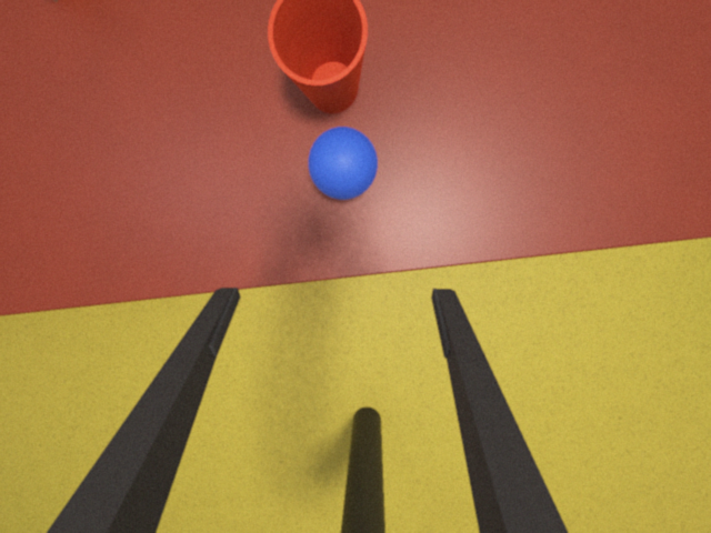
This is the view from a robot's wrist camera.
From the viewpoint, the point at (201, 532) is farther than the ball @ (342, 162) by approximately 0.86 m.
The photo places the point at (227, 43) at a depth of 0.29 m.
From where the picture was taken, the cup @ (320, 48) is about 0.27 m away.
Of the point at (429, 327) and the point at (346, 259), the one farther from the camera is the point at (429, 327).
